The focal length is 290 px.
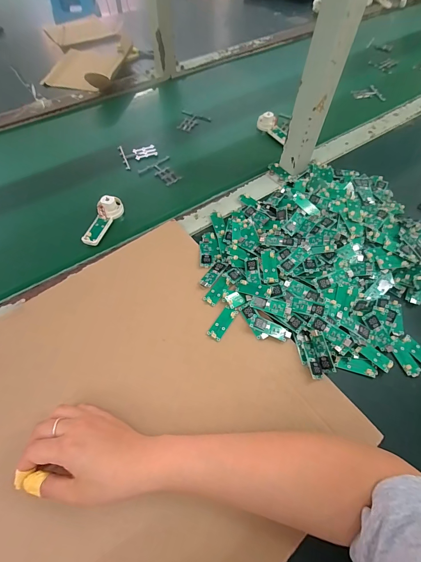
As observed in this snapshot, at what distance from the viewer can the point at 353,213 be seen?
42.9cm

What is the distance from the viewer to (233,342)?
36.1cm

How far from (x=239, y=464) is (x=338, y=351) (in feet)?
0.561

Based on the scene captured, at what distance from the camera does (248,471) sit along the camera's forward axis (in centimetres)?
25.7

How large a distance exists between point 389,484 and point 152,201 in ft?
1.542

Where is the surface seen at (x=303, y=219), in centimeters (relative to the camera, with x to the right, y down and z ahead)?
(14.1, -9.4, 44.0)

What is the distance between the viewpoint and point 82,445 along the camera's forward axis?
0.844ft

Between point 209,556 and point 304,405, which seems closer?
point 209,556

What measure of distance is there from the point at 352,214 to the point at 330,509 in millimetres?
360

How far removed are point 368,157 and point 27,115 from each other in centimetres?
69.5

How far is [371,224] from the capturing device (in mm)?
429

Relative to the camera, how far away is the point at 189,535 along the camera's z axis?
0.270 meters

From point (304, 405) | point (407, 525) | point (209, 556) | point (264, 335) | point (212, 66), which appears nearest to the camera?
point (407, 525)

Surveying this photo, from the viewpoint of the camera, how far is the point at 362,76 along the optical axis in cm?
74.1

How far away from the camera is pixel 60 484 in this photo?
25.5cm

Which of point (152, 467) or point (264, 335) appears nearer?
point (152, 467)

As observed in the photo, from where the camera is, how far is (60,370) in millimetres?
347

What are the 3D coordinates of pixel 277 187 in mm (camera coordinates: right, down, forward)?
(116, -163, 505)

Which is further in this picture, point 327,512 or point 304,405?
point 304,405

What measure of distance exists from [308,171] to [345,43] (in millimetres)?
183

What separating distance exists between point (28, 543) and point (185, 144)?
614mm

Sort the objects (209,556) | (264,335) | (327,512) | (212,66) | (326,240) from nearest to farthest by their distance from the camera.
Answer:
1. (327,512)
2. (209,556)
3. (264,335)
4. (326,240)
5. (212,66)

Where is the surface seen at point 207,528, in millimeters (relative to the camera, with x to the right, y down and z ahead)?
(-3, 233, 274)
